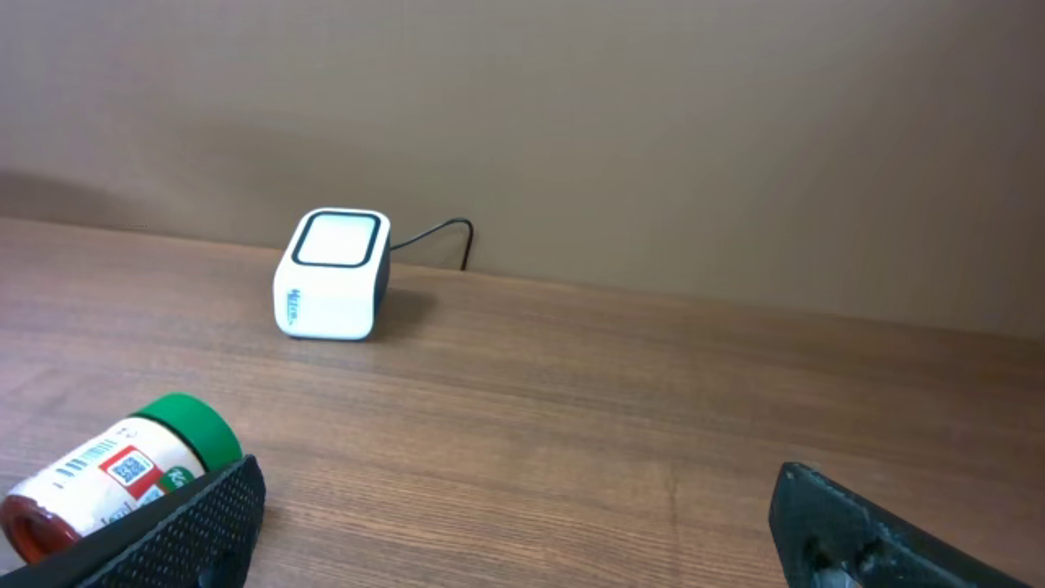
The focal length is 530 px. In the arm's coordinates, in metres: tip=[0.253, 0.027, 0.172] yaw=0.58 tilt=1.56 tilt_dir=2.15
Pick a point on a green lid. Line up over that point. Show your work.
Green lid: pixel (180, 410)
Going straight down, the gripper lands: below the picture
Offset right in the picture ≈ -0.176 m
Offset up in the picture ≈ 0.160 m
Picture right, in the arm's axes = (cos(yaw), sin(yaw)) = (cos(0.58), sin(0.58)) = (0.836, 0.548)
Picture up, in the arm's axes = (-sin(yaw), cos(yaw)) = (-0.548, 0.836)
Move = offset right × picture right + offset up × picture up = -0.176 × (0.836, 0.548) + 0.160 × (-0.548, 0.836) = (-0.235, 0.037) m
Target = tip + move = (0.253, 0.027) + (-0.235, 0.037) = (0.018, 0.064) m
Distance to move = √((-0.235)² + 0.037²) = 0.238 m
Lined up already (within 0.02 m)? 0.238 ≥ 0.02, so no
